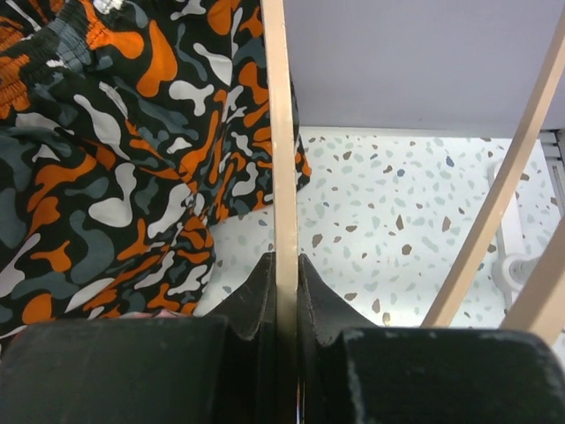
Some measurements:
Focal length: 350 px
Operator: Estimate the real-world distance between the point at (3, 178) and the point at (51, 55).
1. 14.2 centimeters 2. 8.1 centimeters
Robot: 2
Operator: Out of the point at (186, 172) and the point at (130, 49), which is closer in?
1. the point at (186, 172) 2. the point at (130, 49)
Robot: 2
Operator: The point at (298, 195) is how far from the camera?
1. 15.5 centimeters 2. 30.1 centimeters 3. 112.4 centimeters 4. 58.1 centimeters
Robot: 4
